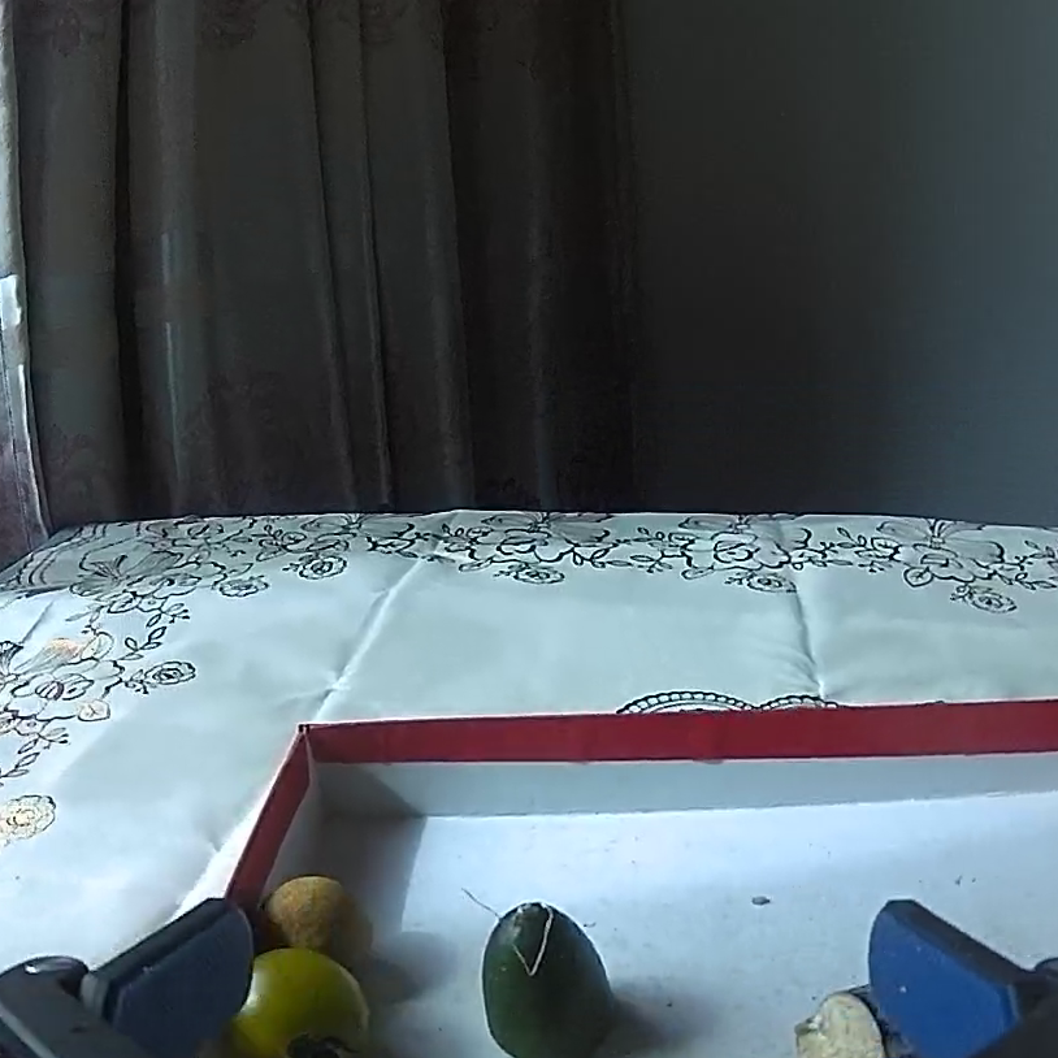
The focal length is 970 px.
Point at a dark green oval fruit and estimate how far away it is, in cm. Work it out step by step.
Position in the image: (549, 1002)
Edges: (482, 990), (607, 981)
Apparent span = sqrt((607 - 482)^2 + (990 - 981)^2) = 125 px
Physical span ≈ 2.9 cm
Distance from the camera = focal length * physical span / apparent span = 970 * 2.9 / 125 = 22.5 cm
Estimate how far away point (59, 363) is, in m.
0.60
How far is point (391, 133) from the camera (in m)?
0.79
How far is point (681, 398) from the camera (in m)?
1.24
